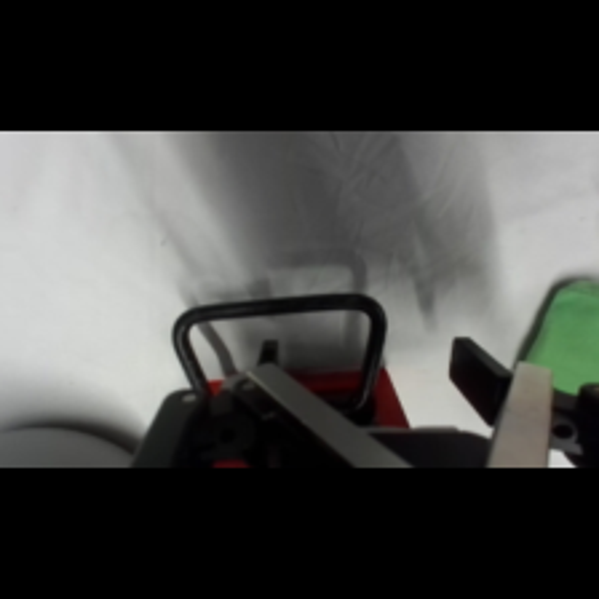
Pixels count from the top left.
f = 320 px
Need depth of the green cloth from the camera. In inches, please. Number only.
6.6
